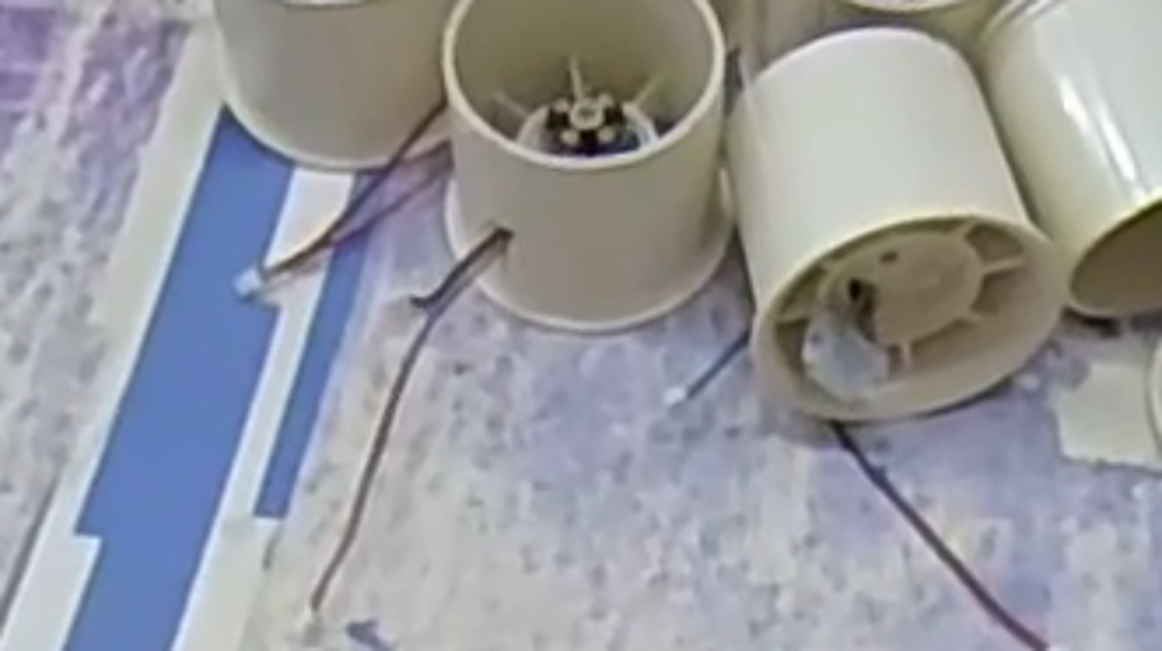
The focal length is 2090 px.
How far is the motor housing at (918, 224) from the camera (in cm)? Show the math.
Opposite edges: (883, 26), (883, 423)
Real size ≈ 7.4 cm
Size in pixels = 423 − 26 = 397 px
Distance = focal length × real size / size in pixels = 2090 × 7.4 / 397 = 39.0 cm
